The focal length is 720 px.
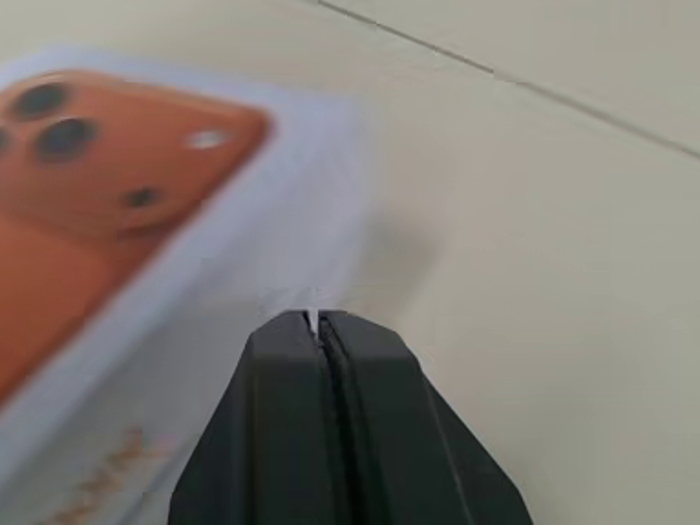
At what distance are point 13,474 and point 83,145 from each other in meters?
0.070

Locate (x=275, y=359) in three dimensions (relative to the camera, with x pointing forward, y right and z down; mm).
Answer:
(76, -8, 10)

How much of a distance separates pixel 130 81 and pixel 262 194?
0.154 ft

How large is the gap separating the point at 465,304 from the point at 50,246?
0.096 meters

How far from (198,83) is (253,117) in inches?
0.72

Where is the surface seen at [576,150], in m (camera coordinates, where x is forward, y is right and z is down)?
(0.217, 0.064, -0.032)

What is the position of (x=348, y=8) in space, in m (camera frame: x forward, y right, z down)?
(0.260, -0.001, -0.090)

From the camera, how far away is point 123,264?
0.374 ft

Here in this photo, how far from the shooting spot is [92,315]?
107 millimetres

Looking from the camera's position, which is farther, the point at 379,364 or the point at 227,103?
the point at 227,103

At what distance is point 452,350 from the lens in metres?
0.162

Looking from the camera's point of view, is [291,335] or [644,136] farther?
[644,136]

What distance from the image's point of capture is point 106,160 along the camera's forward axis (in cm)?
13.3

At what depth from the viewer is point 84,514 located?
0.333ft

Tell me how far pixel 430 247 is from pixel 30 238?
99mm

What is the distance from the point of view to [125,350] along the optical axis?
10.4 centimetres

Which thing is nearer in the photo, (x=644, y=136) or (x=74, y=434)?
(x=74, y=434)

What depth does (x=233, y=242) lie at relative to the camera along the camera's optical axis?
0.122 meters

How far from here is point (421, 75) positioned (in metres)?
0.235

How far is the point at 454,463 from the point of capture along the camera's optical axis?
0.068 meters

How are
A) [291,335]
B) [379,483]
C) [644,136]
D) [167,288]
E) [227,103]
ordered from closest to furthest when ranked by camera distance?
[379,483]
[291,335]
[167,288]
[227,103]
[644,136]

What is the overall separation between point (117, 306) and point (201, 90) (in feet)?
0.199

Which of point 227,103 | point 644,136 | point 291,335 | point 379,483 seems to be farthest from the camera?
point 644,136
